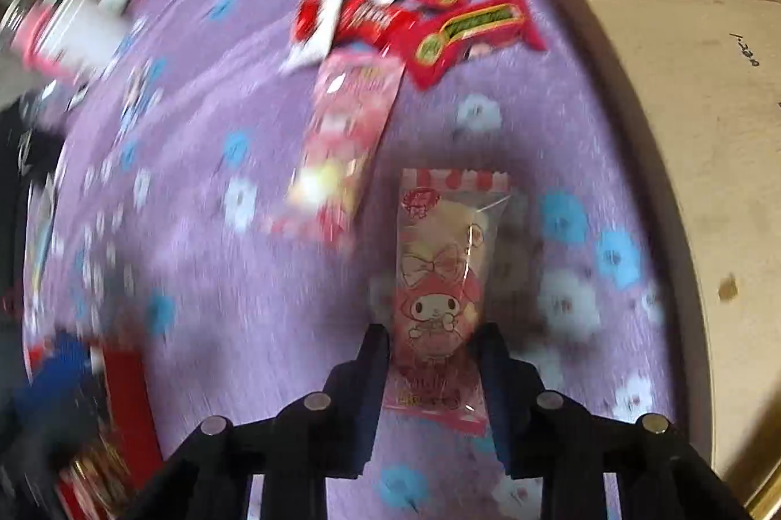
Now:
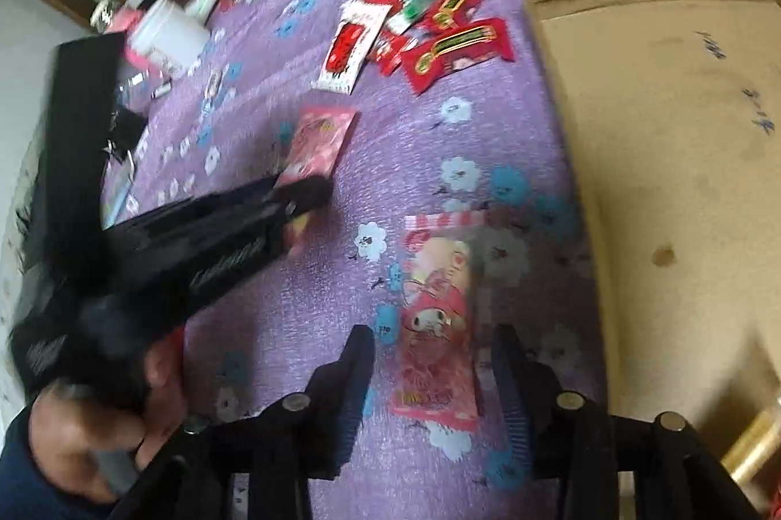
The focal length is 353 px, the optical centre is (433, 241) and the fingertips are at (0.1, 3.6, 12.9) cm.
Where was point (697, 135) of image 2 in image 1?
[745, 154]
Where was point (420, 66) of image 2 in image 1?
[423, 51]
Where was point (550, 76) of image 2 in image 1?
[608, 70]
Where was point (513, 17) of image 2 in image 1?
out of view
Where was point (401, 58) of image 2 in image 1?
[398, 39]
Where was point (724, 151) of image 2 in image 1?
[768, 173]
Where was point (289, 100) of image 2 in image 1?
[234, 100]
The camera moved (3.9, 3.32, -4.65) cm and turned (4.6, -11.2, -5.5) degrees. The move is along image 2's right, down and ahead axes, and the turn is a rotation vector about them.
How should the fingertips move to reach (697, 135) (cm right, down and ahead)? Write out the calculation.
Match in image 1: (745, 154)
Lens distortion: too large to triangulate
Depth by eye ≈ 12.7 cm
Right of the camera ≈ 12.6 cm
Down from the camera ≈ -5.0 cm
Offset = (right, down, depth) − fingertips = (12.6, -5.0, 12.7) − (0.1, 3.6, 12.9) = (12.5, -8.6, -0.2) cm
Would closing now pinch that exact spot? no
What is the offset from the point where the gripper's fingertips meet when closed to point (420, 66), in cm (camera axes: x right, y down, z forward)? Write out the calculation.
Match in image 1: (423, 51)
Lens distortion: noticeable, but triangulation still works here
Without the rotation = (423, 51) rotated by (-4.6, 11.2, 5.5) degrees = (508, 86)
Parallax in x = 508 − 420 = 88 px
Pixels from centre = 508 − 433 = 75 px
Depth = (focal length × move right − pixels from centre × move ahead) ÷ parallax = (353 × 3.9 − 75 × (-4.65)) ÷ 88 = (1376.7 − (-348.75)) ÷ 88 = 1725.45 ÷ 88 = 19.6 cm
Right of the camera ≈ -0.8 cm
Down from the camera ≈ -10.6 cm
Offset = (right, down, depth) − fingertips = (-0.8, -10.6, 19.6) − (0.1, 3.6, 12.9) = (-0.9, -14.2, 6.7) cm
Would closing now pinch that exact spot? no
